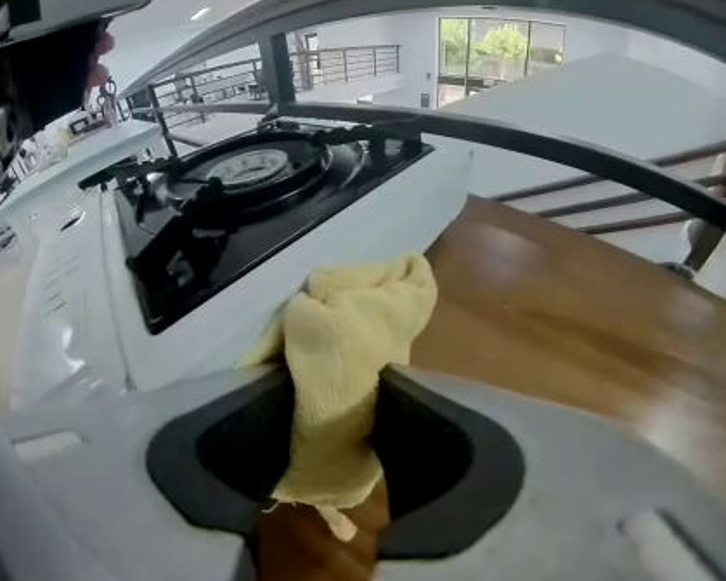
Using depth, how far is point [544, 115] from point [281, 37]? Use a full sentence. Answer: The segment joining point [544, 115] and point [281, 37] has a length of 1.617 metres.
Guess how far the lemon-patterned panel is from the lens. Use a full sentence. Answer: I can't find the lemon-patterned panel in this picture.
